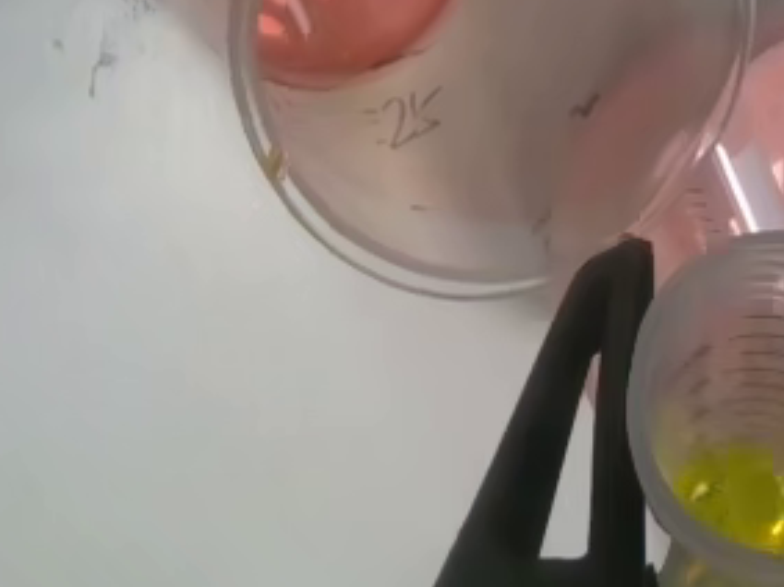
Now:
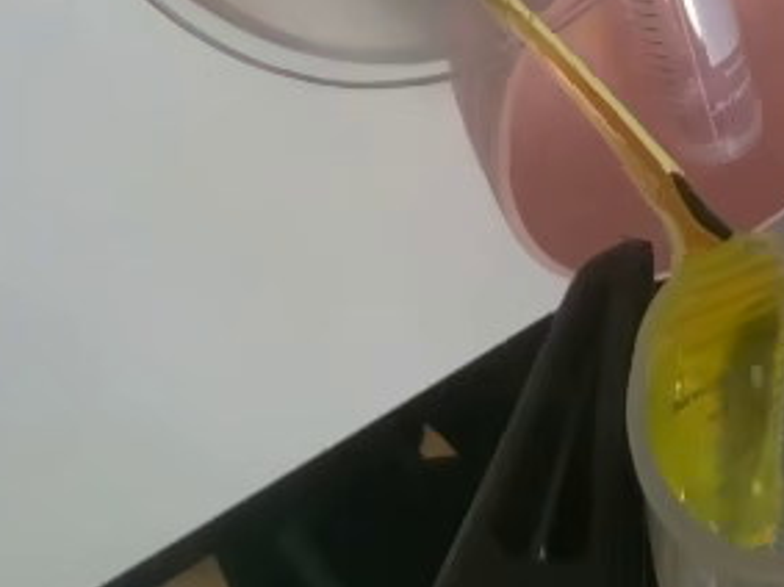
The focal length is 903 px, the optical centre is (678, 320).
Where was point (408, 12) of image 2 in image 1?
[517, 265]
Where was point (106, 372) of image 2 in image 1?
out of view
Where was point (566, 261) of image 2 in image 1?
hidden
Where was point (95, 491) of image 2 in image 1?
out of view
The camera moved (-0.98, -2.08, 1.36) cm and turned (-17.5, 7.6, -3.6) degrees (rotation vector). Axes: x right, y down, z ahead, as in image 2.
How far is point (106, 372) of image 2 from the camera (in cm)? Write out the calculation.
Match in image 1: out of view, so can't triangulate
Estimated depth ≈ 26.0 cm
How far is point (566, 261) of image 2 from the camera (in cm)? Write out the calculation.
Match in image 1: hidden, so can't triangulate
Estimated depth ≈ 23.0 cm
